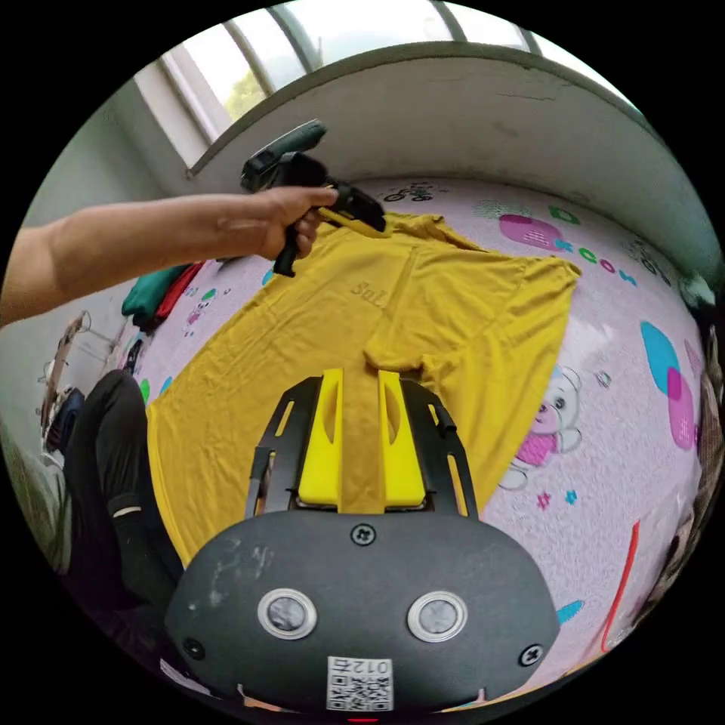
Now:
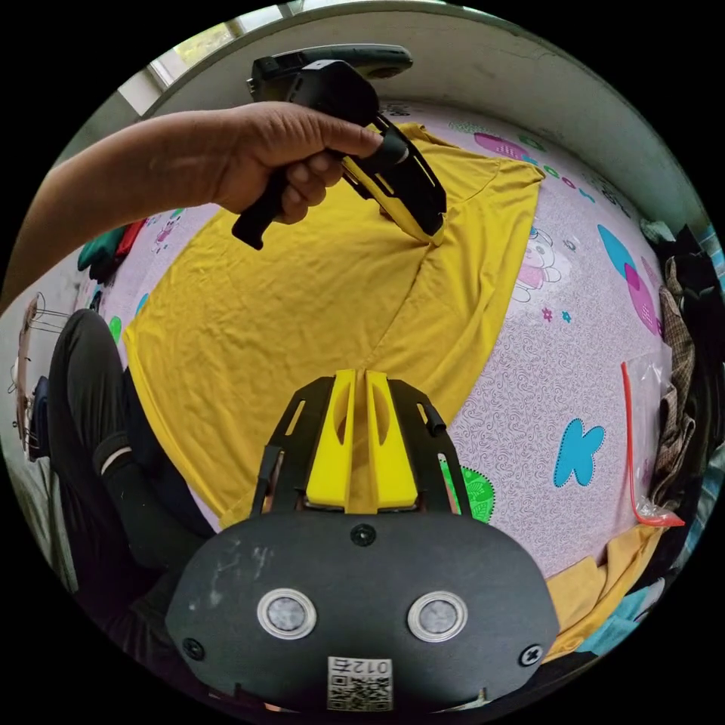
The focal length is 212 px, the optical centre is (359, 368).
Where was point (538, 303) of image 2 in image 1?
[536, 489]
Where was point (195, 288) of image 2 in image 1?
[203, 400]
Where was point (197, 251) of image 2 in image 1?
[211, 357]
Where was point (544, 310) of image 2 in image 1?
[541, 496]
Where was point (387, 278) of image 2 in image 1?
[355, 456]
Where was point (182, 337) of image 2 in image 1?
[188, 443]
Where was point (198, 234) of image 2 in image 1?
[215, 337]
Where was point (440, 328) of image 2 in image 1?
hidden
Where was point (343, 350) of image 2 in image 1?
hidden
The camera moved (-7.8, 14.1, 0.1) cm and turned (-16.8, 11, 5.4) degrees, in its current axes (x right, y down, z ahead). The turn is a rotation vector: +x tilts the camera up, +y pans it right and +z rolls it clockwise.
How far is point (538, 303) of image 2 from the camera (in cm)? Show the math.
Same point in image 1: (536, 489)
Lens distortion: too large to triangulate
Depth by eye ≈ 21.4 cm
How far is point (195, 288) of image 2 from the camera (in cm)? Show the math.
Same point in image 1: (203, 400)
Lens distortion: too large to triangulate
Depth by eye ≈ 29.1 cm
